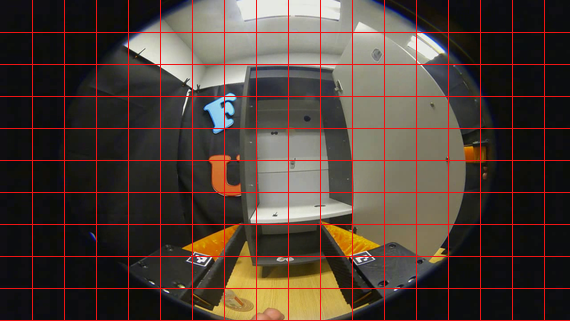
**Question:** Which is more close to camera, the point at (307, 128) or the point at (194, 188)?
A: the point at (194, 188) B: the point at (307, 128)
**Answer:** B

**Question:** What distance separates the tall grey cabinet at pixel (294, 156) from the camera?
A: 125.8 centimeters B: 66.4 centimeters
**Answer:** B

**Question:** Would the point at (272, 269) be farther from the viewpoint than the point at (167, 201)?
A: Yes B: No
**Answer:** B

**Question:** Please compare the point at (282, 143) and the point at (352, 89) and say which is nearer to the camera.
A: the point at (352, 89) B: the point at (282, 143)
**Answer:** A

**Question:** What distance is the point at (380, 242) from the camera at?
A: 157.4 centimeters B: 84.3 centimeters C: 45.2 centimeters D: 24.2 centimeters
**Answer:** D

